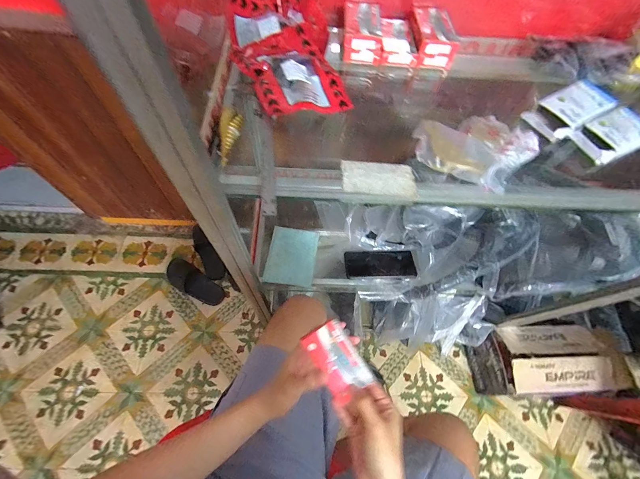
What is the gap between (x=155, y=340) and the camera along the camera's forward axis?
97.6cm

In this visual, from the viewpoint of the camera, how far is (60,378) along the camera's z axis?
899 millimetres

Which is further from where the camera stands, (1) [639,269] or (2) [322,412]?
(1) [639,269]

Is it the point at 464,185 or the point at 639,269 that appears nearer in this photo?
the point at 464,185

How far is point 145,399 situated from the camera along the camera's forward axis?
887 mm

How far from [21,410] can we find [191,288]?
1.961 ft

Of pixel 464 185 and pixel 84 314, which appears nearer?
pixel 464 185

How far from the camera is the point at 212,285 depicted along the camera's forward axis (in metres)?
1.061

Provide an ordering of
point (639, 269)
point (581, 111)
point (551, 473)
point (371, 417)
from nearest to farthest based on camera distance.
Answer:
point (371, 417), point (581, 111), point (639, 269), point (551, 473)

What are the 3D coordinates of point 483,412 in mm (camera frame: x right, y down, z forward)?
(555, 586, 938)

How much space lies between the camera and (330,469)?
493mm

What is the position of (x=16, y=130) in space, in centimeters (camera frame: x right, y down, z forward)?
(-71.8, -25.9, 65.1)

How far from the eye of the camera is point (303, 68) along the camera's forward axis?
1.264 feet

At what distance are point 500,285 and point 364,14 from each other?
603mm

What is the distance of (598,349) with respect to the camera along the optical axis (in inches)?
32.68

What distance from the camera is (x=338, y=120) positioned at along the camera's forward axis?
33.45 inches

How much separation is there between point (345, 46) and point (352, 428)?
54.5cm

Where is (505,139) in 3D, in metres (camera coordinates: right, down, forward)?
(0.236, -0.127, 0.354)

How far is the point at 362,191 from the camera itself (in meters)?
0.335

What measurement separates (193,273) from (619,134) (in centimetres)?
114.5

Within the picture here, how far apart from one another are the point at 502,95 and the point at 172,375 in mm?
1328

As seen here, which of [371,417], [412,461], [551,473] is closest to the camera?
[371,417]

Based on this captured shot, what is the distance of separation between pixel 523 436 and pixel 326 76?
121.0 cm
